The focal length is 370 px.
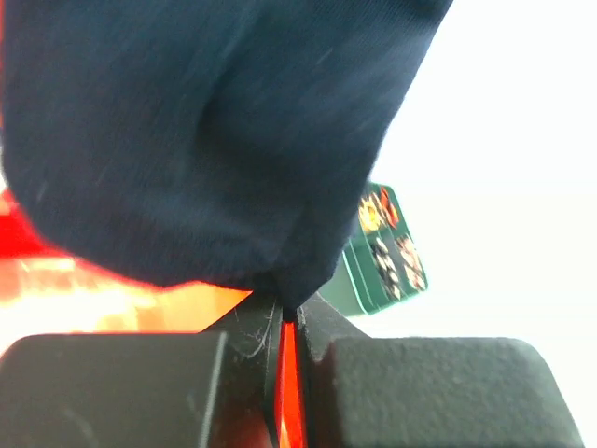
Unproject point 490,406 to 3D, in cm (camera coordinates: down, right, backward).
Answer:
(1.5, 1.7, -3.0)

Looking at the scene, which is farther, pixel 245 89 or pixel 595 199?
pixel 595 199

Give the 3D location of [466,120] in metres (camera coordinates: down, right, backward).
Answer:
(-0.213, 0.351, -0.725)

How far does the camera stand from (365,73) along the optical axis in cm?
7.5

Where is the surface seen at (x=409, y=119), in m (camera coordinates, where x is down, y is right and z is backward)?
(-0.233, 0.257, -0.789)

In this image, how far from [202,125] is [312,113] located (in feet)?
0.083

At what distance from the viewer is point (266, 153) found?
0.282ft

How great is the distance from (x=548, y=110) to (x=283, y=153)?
29.64 inches

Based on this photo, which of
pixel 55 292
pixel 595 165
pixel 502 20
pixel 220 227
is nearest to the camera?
pixel 220 227

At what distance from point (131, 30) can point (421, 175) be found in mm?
782

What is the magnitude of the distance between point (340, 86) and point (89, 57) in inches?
2.09

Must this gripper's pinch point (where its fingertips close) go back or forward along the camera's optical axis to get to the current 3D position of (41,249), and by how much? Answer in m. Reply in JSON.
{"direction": "forward", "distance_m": 0.140}

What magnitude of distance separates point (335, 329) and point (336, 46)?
2.37 inches

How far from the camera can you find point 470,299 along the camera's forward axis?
0.754 metres

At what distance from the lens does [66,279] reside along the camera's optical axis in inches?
12.06

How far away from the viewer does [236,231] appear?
0.098 meters

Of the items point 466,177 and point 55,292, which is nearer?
point 55,292

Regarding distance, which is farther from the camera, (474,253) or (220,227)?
(474,253)

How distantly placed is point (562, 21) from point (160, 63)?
0.811 meters

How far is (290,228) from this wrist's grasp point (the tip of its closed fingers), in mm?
54

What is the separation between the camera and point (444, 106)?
74.8 centimetres

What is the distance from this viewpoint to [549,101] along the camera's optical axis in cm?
64.5

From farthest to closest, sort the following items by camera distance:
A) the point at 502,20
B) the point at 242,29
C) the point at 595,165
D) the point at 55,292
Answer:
the point at 502,20 → the point at 595,165 → the point at 55,292 → the point at 242,29

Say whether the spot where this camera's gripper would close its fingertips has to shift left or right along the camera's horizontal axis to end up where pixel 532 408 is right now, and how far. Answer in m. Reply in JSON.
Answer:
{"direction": "right", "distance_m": 0.021}

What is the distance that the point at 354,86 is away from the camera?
0.077 m

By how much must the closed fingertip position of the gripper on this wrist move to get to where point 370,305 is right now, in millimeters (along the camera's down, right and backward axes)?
(101, 122, -406)

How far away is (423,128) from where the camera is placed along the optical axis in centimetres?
77.5
